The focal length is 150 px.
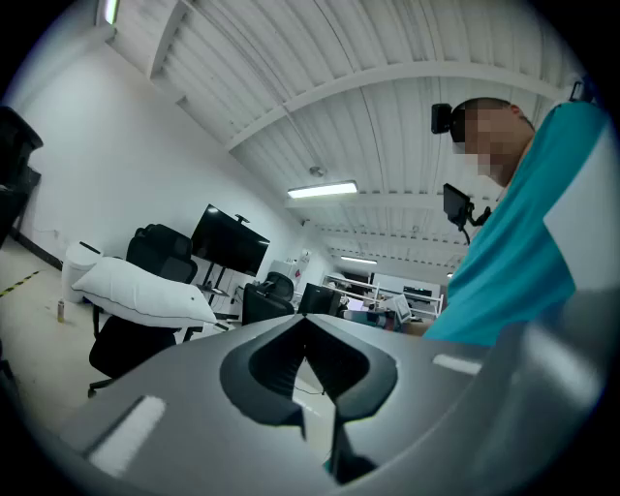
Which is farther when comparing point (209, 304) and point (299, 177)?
point (299, 177)

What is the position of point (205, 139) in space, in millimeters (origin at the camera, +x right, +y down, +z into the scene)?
(-1647, -1708, 1740)

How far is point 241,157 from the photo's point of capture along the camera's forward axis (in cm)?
227.4

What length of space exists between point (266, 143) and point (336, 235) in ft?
9.222

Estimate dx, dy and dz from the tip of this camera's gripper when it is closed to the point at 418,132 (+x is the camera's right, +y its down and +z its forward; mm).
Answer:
(1184, -1297, 1009)

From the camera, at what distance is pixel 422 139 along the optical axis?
3.822ft

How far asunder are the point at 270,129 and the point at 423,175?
2222 millimetres

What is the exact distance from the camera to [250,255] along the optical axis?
7.696 ft

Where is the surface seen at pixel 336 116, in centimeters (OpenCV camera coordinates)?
(31.4, -148.1, 132.8)

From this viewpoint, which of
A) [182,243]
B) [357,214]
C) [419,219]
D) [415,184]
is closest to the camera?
[182,243]

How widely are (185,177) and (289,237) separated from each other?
252.0 centimetres

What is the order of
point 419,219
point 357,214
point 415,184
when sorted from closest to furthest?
point 415,184, point 419,219, point 357,214

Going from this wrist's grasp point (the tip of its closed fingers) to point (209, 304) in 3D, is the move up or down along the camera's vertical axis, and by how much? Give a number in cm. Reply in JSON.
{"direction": "down", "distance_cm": 87.1}

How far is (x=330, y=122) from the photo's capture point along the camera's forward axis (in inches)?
56.01

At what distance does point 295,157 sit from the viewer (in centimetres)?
210.8

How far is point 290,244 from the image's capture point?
12.174 feet

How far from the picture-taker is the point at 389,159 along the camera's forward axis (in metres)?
1.598

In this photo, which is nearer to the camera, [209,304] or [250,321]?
[250,321]

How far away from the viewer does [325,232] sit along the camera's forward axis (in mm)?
4196

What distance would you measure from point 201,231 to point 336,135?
2.125m

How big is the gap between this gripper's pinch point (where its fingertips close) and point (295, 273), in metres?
3.002

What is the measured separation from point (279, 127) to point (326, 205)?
1.576 metres

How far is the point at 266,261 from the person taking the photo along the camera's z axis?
3.108 metres

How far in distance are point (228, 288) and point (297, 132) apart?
2.604 meters

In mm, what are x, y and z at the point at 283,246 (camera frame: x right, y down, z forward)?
(-622, -1, 3512)

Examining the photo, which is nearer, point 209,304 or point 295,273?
point 209,304

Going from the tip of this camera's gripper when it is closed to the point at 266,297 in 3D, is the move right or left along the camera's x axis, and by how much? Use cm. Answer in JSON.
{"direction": "left", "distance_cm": 31.3}
